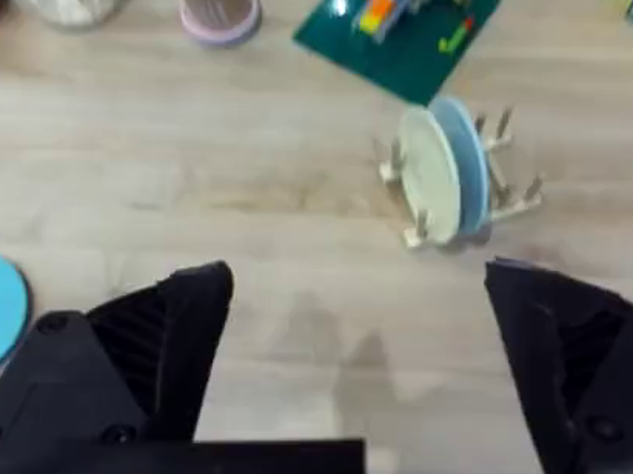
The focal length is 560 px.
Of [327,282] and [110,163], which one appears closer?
[327,282]

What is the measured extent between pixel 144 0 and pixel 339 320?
410 mm

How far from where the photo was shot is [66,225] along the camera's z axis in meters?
0.546

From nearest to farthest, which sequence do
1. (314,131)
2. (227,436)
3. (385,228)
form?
(227,436) → (385,228) → (314,131)

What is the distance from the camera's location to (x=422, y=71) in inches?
21.88

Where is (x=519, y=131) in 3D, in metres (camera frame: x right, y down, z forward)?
(0.195, -0.101, 0.528)

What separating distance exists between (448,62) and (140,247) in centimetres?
34.8

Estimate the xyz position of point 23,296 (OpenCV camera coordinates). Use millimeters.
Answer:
(-260, 53, 521)

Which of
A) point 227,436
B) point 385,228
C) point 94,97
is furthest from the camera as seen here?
point 94,97

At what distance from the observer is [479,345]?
47.2cm

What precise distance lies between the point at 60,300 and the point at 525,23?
52.6 centimetres

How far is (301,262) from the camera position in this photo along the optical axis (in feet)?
1.679

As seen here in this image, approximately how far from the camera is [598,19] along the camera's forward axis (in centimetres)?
55.8

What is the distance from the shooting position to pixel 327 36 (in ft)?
1.905

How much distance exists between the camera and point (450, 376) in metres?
0.468

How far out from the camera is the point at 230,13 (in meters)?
0.561

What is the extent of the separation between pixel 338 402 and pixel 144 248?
8.90 inches

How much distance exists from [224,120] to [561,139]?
1.074 ft

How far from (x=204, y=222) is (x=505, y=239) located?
27.7 cm

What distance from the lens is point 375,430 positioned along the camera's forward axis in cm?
46.1

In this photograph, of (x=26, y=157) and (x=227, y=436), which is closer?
(x=227, y=436)

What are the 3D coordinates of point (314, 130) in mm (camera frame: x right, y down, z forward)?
(-1, -105, 550)

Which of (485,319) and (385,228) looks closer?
(485,319)
